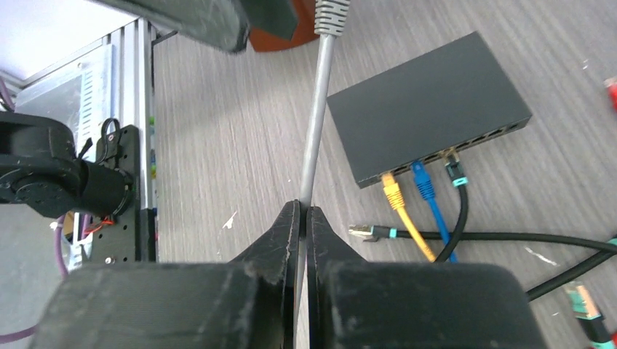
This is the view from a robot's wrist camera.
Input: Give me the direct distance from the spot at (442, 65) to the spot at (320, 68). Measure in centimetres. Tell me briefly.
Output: The vector from the spot at (442, 65) to the spot at (320, 68) has a length of 21.7cm.
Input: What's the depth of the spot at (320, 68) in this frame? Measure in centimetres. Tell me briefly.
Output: Measured from the camera, the spot at (320, 68) is 12.9cm away.
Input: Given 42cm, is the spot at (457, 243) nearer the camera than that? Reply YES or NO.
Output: YES.
